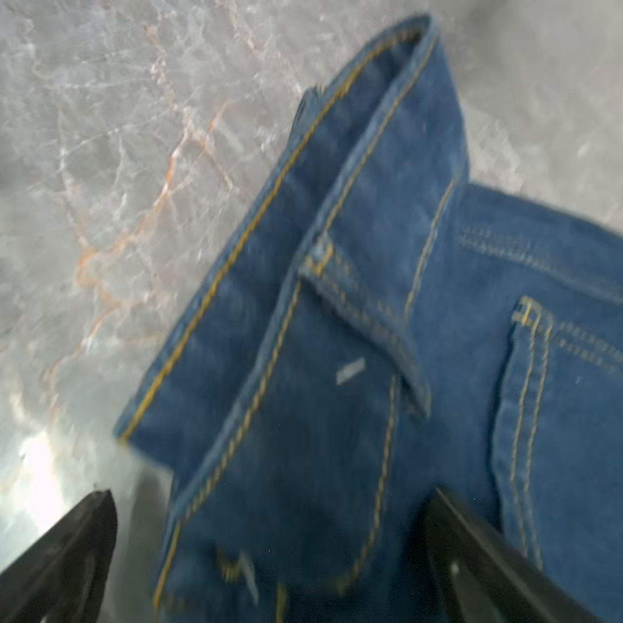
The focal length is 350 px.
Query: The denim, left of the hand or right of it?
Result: Right.
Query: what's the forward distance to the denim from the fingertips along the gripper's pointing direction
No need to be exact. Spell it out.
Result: Six centimetres.
